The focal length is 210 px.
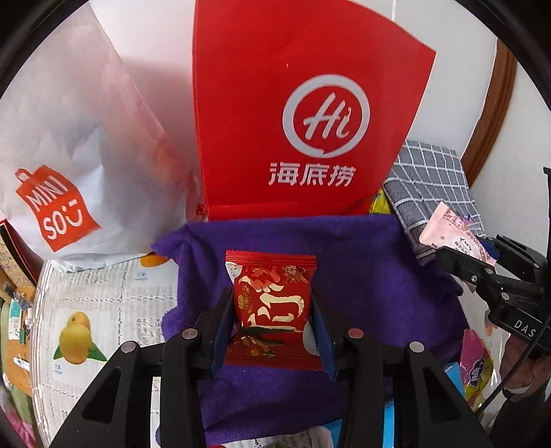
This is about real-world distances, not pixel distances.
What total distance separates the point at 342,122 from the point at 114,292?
0.980ft

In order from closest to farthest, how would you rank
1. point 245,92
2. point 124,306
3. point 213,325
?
point 213,325 < point 245,92 < point 124,306

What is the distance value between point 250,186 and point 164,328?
0.523ft

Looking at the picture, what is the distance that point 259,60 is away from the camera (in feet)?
0.361

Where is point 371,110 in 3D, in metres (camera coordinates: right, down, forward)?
(0.093, -0.121, 0.155)

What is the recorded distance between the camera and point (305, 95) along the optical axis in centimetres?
13.9

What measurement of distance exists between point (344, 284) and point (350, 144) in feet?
0.505

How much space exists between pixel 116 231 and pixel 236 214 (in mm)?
132

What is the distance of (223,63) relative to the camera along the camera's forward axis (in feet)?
0.351

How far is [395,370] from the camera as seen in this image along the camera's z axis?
0.063 m

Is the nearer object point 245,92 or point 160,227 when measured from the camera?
point 245,92

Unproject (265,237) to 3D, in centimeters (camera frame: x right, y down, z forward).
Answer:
(-0.7, -0.2, 24.0)

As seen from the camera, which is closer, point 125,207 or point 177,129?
point 125,207

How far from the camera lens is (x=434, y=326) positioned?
0.649 feet

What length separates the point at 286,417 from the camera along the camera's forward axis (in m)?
0.125

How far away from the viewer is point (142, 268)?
21.4 cm

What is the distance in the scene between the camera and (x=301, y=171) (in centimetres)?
20.4
